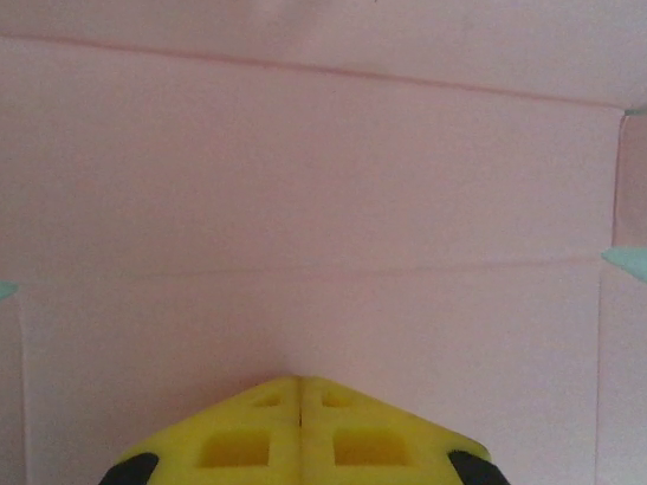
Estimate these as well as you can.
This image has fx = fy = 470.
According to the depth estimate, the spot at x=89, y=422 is 0.079 metres from the camera.
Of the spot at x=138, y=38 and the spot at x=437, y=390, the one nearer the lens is the spot at x=138, y=38.
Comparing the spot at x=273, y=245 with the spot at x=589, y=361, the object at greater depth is the spot at x=589, y=361.
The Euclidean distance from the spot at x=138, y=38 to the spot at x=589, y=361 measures 0.133 metres.
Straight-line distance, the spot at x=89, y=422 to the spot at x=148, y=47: 0.066 metres.
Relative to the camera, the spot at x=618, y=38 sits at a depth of 0.115 metres.
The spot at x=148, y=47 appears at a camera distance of 0.078 metres.
